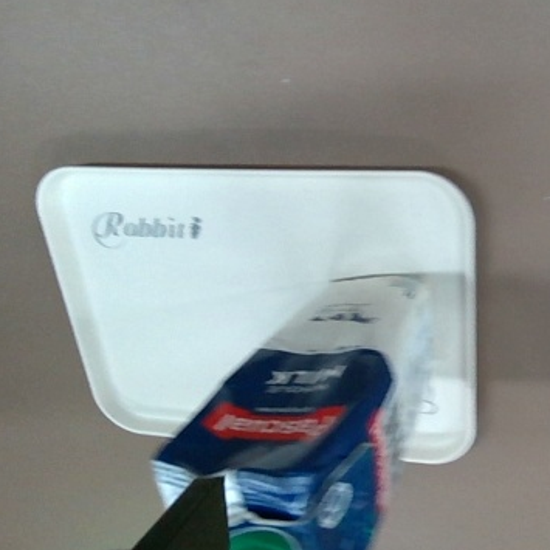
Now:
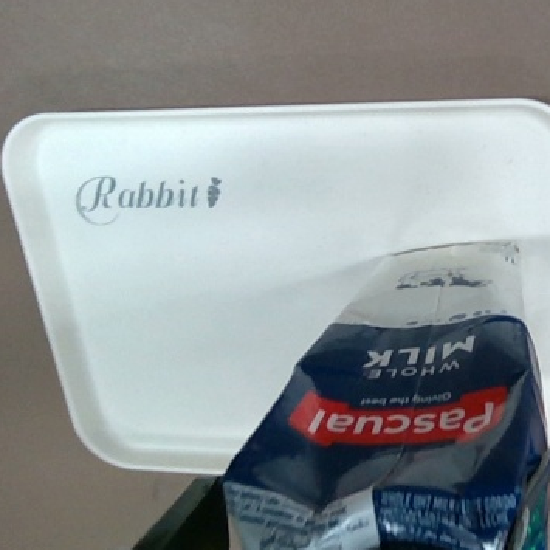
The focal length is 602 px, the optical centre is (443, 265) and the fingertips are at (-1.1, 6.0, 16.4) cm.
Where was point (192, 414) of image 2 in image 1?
[183, 393]
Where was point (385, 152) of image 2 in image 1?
[322, 204]
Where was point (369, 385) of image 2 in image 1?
[266, 397]
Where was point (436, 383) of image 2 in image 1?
[308, 399]
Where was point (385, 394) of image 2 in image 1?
[273, 404]
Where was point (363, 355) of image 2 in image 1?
[269, 374]
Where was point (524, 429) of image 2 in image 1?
[341, 436]
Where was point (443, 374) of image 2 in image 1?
[315, 392]
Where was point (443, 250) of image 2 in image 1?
[366, 280]
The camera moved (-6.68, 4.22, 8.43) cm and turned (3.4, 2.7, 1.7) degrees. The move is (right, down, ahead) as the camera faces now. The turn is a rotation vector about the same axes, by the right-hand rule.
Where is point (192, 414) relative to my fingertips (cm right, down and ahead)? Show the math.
Match in image 1: (183, 393)
Lens distortion: small
With the camera's turn undone = (183, 393) rotated by (-3.4, -2.7, -1.7) degrees = (149, 443)
Shift in x = 149 - 192 = -43 px
Pixels from centre = 149 - 443 = -294 px
Depth = (focal length * move right - pixels from centre * move ahead) / shift = (602 * (-6.68) - (-294) * 8.43) / (-43) = (-4021.36 - (-2478.42)) / (-43) = -1542.94 / (-43) = 35.9 cm
Right of the camera = (x - centre x) * depth / focal length = (192 - 443) * 35.9 / 602 = -15.0 cm
Down from the camera = (y - centre y) * depth / focal length = (414 - 265) * 35.9 / 602 = 8.9 cm
Offset = (right, down, depth) - fingertips = (-15.0, 8.9, 35.9) - (-1.1, 6.0, 16.4) = (-13.9, 2.9, 19.5) cm
Between the fingers? no
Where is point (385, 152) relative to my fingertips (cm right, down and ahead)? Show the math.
Match in image 1: (322, 204)
Lens distortion: small
With the camera's turn undone = (322, 204) rotated by (-3.4, -2.7, -1.7) degrees = (291, 244)
Shift in x = 291 - 385 = -94 px
Pixels from centre = 291 - 443 = -152 px
Depth = (focal length * move right - pixels from centre * move ahead) / shift = (602 * (-6.68) - (-152) * 8.43) / (-94) = (-4021.36 - (-1281.36)) / (-94) = -2740 / (-94) = 29.1 cm
Right of the camera = (x - centre x) * depth / focal length = (385 - 443) * 29.1 / 602 = -2.8 cm
Down from the camera = (y - centre y) * depth / focal length = (152 - 265) * 29.1 / 602 = -5.5 cm
Offset = (right, down, depth) - fingertips = (-2.8, -5.5, 29.1) - (-1.1, 6.0, 16.4) = (-1.7, -11.5, 12.7) cm
Between the fingers? no
